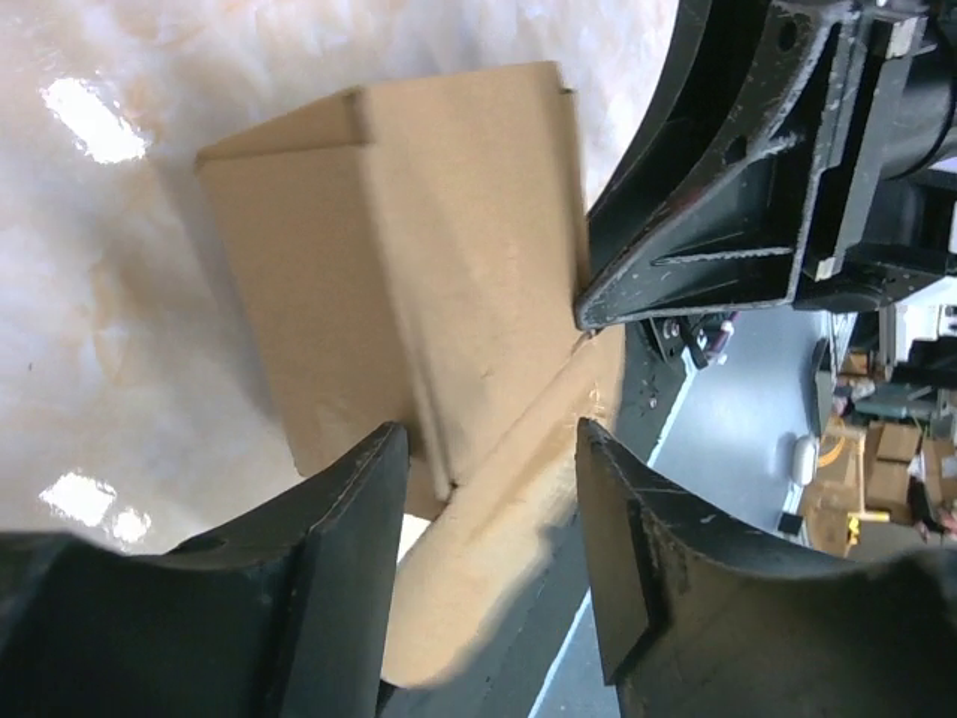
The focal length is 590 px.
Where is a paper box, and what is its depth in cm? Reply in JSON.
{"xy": [399, 220], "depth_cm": 14.2}
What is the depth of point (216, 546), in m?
0.071
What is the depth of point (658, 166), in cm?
22.2
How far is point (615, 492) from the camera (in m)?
0.106
